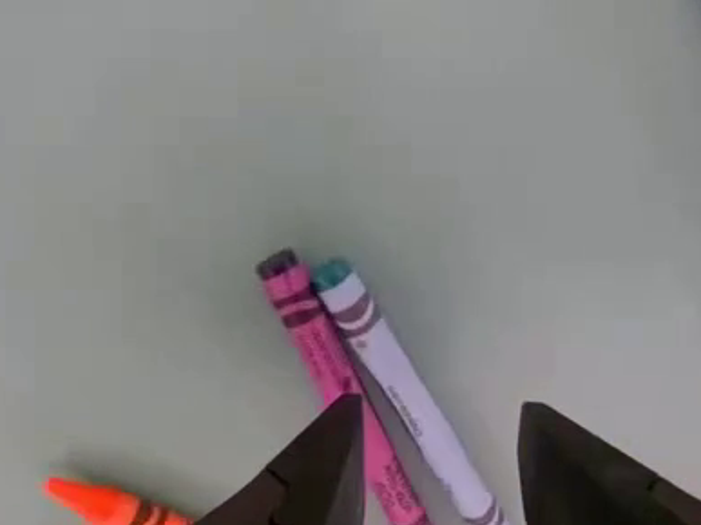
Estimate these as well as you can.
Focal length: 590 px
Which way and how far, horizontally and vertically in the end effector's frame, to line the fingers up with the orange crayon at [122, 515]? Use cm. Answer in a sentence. To center the orange crayon at [122, 515] on the tool axis, the gripper moves 6.8 cm to the left and 2.6 cm down.
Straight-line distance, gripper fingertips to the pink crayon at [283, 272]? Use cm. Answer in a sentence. The pink crayon at [283, 272] lies roughly 4.3 cm from the fingertips.
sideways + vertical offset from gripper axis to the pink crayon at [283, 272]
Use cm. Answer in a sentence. The sideways and vertical offset from the gripper's axis to the pink crayon at [283, 272] is 3.1 cm to the left and 2.6 cm up.
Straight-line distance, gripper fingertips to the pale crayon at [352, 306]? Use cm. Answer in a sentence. The pale crayon at [352, 306] lies roughly 3.0 cm from the fingertips.
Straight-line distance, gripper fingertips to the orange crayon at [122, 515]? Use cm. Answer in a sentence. The orange crayon at [122, 515] lies roughly 7.4 cm from the fingertips.
